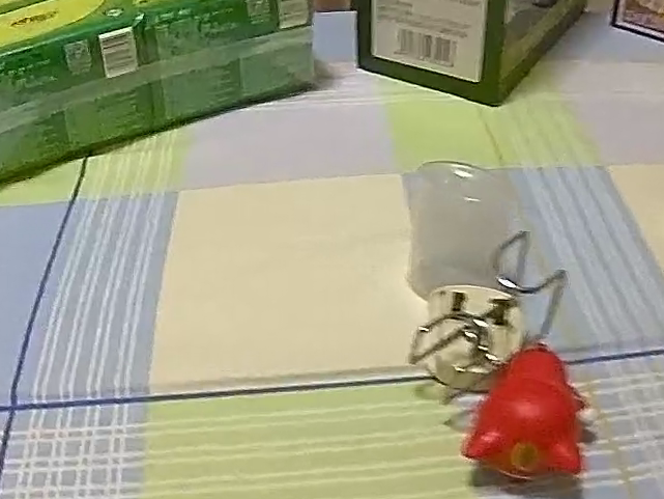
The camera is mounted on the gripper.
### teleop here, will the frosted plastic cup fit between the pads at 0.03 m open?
No

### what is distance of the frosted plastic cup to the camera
Approx. 0.377 m

